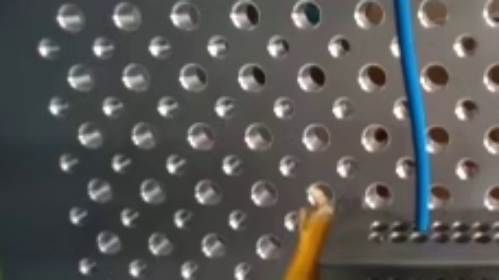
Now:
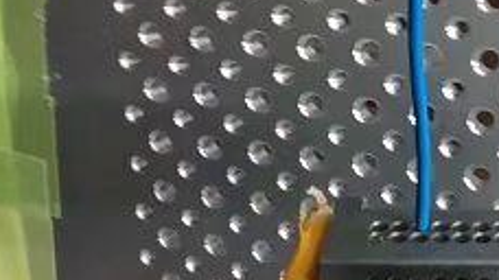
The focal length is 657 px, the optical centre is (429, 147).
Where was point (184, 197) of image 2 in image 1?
[130, 247]
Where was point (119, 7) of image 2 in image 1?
[43, 51]
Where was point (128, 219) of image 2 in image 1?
[72, 276]
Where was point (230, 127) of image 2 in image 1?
[174, 169]
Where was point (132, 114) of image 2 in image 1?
[67, 164]
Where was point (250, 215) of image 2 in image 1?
[203, 260]
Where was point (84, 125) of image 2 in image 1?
[16, 181]
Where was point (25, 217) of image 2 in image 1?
out of view
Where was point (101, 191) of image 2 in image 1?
[40, 249]
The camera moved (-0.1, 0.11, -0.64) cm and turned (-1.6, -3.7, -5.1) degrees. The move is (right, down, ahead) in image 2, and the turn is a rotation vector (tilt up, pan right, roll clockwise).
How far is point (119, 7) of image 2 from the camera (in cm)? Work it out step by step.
Same point in image 1: (43, 51)
Lens distortion: small
Corrected for the turn = (43, 51) rotated by (1.6, 3.7, 5.1) degrees = (107, 5)
Shift in x = 107 − 119 = -12 px
Pixels from centre = 107 − 429 = -322 px
Depth = (focal length × move right − pixels from centre × move ahead) / shift = (657 × (-0.1) − (-322) × (-0.64)) / (-12) = (-65.7 − 206.08) / (-12) = -271.78 / (-12) = 22.6 cm
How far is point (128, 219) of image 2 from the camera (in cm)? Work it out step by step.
Same point in image 1: (72, 276)
Lens distortion: small
Corrected for the turn = (72, 276) rotated by (1.6, 3.7, 5.1) degrees = (118, 224)
Shift in x = 118 − 128 = -10 px
Pixels from centre = 118 − 429 = -311 px
Depth = (focal length × move right − pixels from centre × move ahead) / shift = (657 × (-0.1) − (-311) × (-0.64)) / (-10) = (-65.7 − 199.04) / (-10) = -264.74 / (-10) = 26.5 cm
